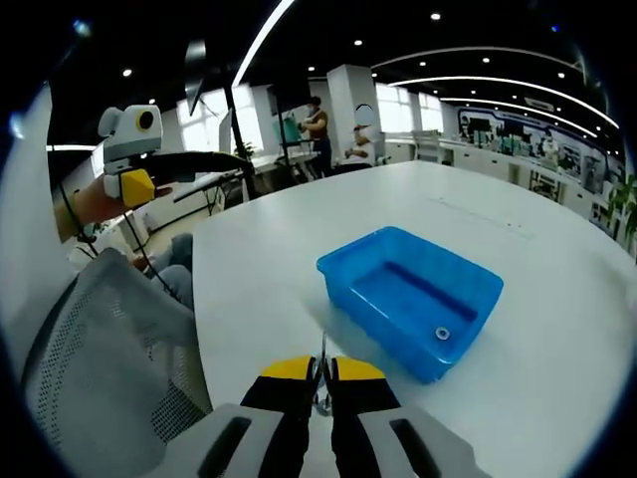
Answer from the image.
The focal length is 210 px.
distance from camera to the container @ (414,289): 0.23 m
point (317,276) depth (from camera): 0.29 m
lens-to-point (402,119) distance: 4.33 m
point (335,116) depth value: 3.49 m
